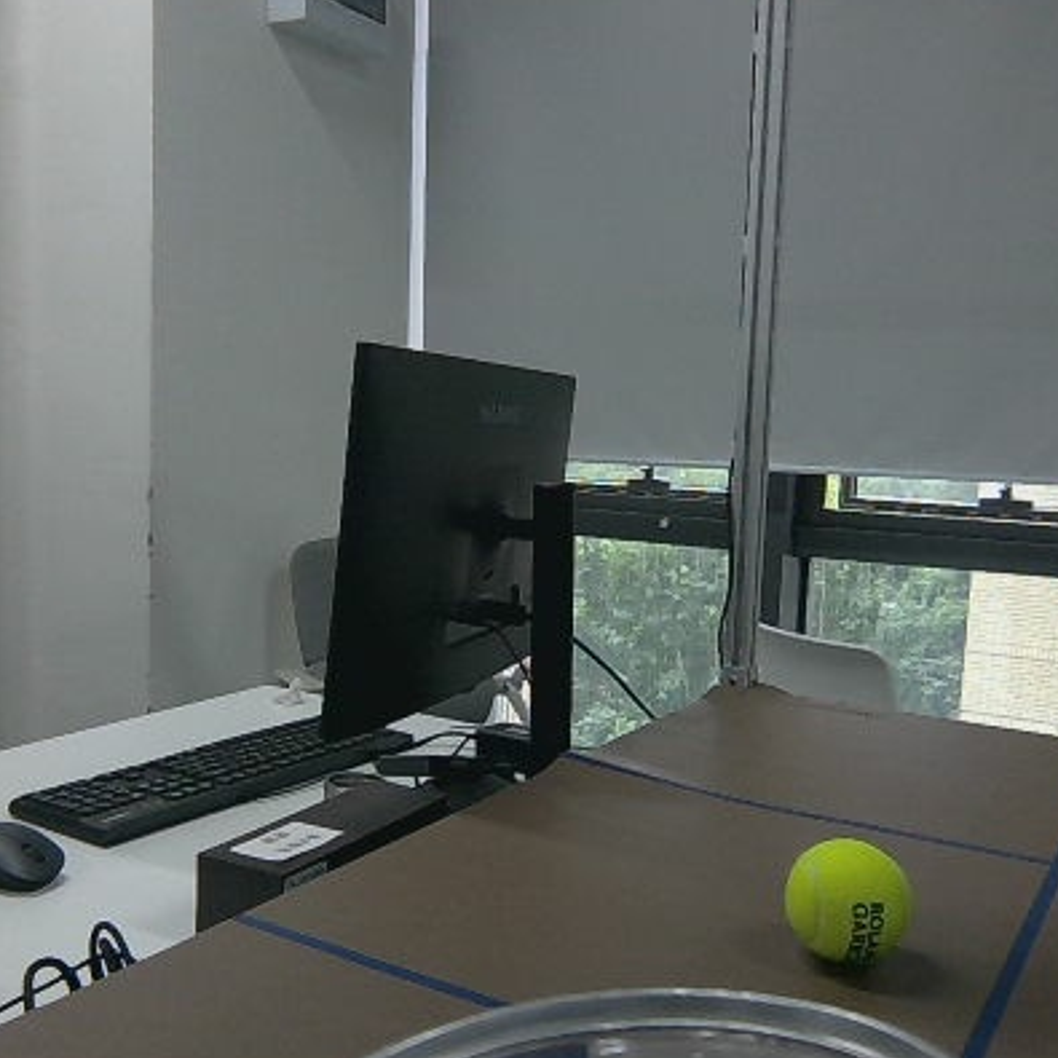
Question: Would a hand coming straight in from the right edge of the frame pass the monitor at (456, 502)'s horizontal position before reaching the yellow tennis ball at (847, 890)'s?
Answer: no

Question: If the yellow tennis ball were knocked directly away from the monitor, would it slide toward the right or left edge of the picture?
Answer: right

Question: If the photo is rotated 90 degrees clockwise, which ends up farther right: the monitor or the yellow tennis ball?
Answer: the monitor

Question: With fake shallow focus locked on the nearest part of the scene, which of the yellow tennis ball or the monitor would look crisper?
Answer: the yellow tennis ball

